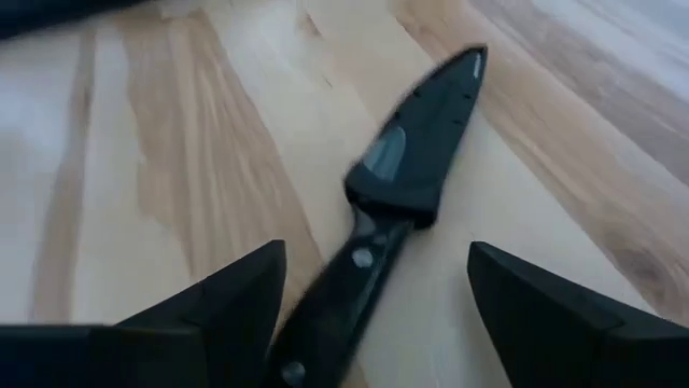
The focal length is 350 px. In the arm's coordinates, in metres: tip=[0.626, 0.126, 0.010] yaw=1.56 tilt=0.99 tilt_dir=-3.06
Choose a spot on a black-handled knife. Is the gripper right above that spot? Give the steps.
Black-handled knife: pixel (376, 233)
Where the gripper would land: (379, 256)
Gap right in the image: about 0.000 m
Gap up in the image: about 0.007 m
Image right, in the arm's axes = (cos(yaw), sin(yaw)) = (cos(1.56), sin(1.56)) = (0.011, 1.000)
Image up, in the arm's axes = (-sin(yaw), cos(yaw)) = (-1.000, 0.011)
Move = gap right * image right + gap up * image up = 0.000 * (0.011, 1.000) + 0.007 * (-1.000, 0.011) = (-0.007, 0.000) m
New position = tip + move = (0.626, 0.126) + (-0.007, 0.000) = (0.619, 0.126) m
Distance to move = sqrt((-0.007)^2 + 0.000^2) = 0.007 m
Lined up (within 0.02 m)? 0.007 < 0.02, so yes
